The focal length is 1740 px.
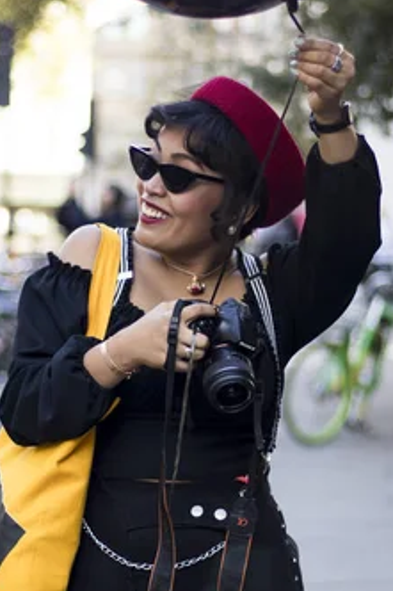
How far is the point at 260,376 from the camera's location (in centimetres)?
298

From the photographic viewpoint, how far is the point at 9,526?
2.89 metres

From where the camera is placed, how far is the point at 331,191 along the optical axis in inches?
116

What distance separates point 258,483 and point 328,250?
418 millimetres

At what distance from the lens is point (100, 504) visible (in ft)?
9.73

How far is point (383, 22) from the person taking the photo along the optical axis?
12381mm

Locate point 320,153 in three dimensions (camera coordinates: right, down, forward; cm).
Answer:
(21, -24, 295)

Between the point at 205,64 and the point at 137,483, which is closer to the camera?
the point at 137,483

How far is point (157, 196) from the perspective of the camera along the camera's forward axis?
2.99 m

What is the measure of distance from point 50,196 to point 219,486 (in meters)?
68.4

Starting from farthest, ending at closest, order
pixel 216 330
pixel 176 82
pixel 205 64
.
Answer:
1. pixel 176 82
2. pixel 205 64
3. pixel 216 330

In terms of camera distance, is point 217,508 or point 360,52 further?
point 360,52

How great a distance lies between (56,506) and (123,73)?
69547 millimetres

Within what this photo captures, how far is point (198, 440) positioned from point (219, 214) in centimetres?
39

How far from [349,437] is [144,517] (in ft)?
30.4

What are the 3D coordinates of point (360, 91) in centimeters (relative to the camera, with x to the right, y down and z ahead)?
(123, -153, 1318)

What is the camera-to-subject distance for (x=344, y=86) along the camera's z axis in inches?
112

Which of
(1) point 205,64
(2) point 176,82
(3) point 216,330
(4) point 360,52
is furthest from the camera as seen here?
(2) point 176,82

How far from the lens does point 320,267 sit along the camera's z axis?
304 cm

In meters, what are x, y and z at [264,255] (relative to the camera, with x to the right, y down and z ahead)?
(0.12, -0.07, 3.20)

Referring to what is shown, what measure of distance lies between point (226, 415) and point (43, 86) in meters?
30.9

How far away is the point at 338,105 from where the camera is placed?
2.91m

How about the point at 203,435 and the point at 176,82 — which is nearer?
the point at 203,435
